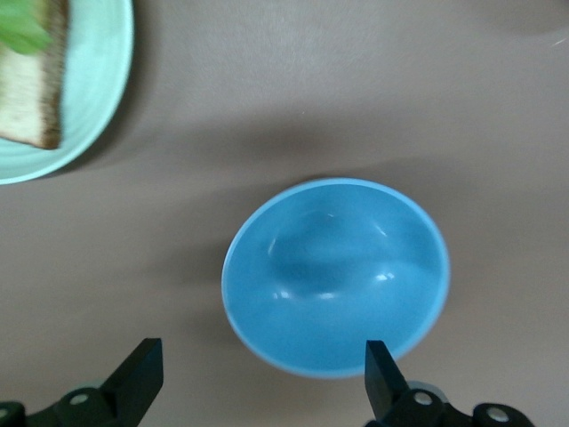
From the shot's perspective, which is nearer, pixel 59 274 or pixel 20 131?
pixel 20 131

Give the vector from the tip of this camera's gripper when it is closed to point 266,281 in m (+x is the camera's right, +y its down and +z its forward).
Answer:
(-0.004, -0.018, 0.074)

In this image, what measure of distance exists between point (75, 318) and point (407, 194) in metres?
0.272

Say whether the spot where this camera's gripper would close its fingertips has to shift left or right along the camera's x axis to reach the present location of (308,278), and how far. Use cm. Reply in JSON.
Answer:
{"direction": "right", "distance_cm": 2.6}

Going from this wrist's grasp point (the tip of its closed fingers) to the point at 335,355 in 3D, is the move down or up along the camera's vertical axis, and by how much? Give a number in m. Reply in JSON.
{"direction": "down", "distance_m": 0.031}

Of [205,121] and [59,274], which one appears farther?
[59,274]

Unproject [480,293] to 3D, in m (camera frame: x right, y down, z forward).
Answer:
(0.153, 0.060, 0.271)

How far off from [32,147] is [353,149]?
205mm

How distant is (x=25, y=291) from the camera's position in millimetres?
262

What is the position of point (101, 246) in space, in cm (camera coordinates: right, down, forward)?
(-13.6, 2.2, 25.0)

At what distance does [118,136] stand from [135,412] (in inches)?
6.65

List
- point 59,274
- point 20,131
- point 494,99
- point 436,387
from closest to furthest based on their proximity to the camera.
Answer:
1. point 20,131
2. point 494,99
3. point 59,274
4. point 436,387

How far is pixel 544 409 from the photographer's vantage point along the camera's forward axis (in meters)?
0.314

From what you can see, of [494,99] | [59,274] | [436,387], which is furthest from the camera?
[436,387]

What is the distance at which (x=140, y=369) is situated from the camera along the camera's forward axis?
0.128m

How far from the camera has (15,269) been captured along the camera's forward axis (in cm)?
25.5

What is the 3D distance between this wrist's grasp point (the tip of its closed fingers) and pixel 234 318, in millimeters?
49

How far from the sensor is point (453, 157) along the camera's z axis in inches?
9.21

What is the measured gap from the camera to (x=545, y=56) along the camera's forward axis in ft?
0.702

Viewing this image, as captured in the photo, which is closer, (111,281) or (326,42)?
(326,42)

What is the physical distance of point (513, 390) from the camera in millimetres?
306

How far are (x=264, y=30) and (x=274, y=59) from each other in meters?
0.017

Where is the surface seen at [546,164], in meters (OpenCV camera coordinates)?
(0.180, -0.037, 0.237)

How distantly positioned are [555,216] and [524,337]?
10.8 centimetres

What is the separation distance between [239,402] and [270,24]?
29.8 cm

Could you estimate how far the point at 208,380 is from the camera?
0.966 feet

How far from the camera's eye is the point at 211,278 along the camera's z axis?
0.261 m
